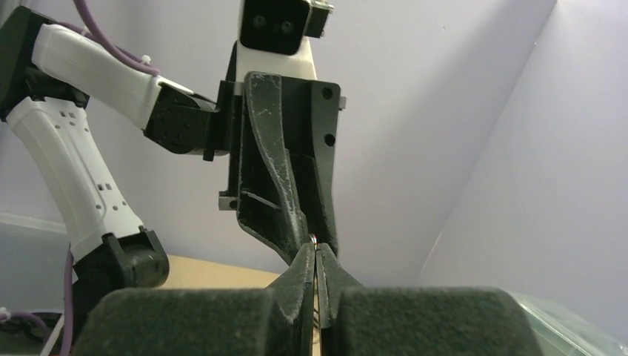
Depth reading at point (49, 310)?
0.420 m
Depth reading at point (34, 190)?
0.579 m
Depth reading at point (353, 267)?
0.882 m
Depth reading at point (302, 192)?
0.198 m
